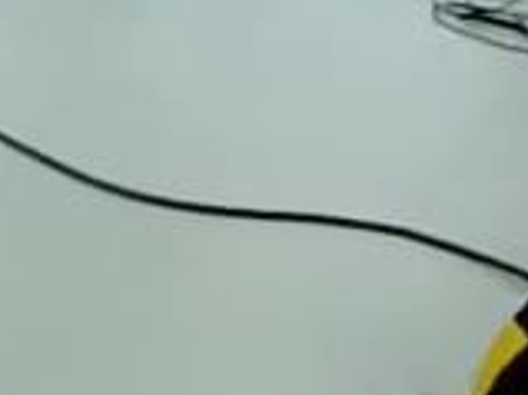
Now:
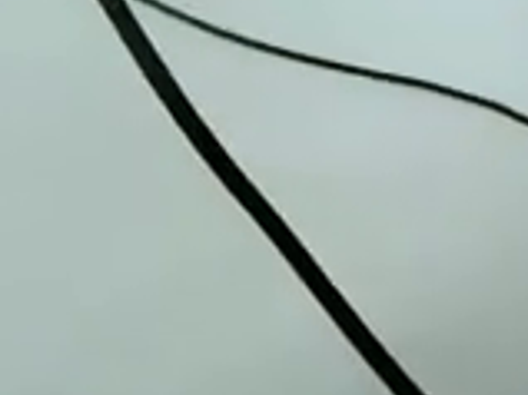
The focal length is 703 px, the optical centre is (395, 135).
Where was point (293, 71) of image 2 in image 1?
[179, 222]
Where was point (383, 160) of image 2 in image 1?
[282, 328]
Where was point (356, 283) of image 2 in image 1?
out of view
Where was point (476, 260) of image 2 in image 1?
out of view
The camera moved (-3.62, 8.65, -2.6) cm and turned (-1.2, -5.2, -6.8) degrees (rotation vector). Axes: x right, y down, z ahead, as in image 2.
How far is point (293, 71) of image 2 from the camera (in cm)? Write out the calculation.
Match in image 1: (179, 222)
Lens distortion: too large to triangulate
Depth ≈ 53.8 cm
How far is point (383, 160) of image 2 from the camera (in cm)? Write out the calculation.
Match in image 1: (282, 328)
Lens distortion: too large to triangulate
Depth ≈ 45.0 cm
